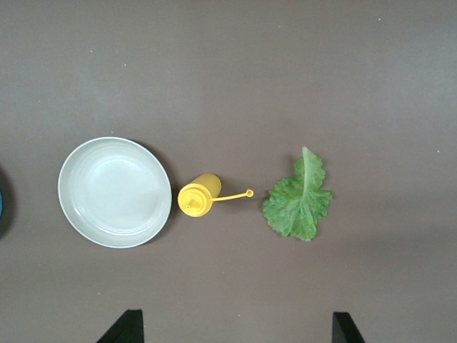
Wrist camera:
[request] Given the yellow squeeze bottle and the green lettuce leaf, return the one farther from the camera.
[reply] the green lettuce leaf
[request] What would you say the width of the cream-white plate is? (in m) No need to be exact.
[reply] 0.20 m
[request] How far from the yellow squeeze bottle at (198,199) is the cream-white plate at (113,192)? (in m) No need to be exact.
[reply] 0.23 m
